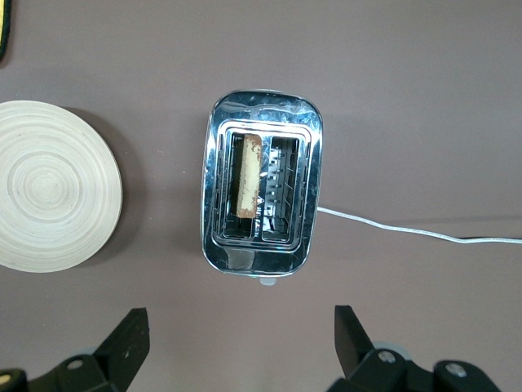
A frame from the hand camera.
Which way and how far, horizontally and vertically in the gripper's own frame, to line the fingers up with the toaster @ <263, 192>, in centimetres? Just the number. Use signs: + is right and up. 1.3, 3.6
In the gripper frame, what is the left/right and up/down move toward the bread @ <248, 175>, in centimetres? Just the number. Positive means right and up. -0.5, 5.9
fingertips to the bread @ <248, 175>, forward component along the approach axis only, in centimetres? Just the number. 24.5
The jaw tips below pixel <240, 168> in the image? yes
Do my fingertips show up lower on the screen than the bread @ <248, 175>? yes
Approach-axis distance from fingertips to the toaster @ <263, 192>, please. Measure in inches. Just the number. 10.3
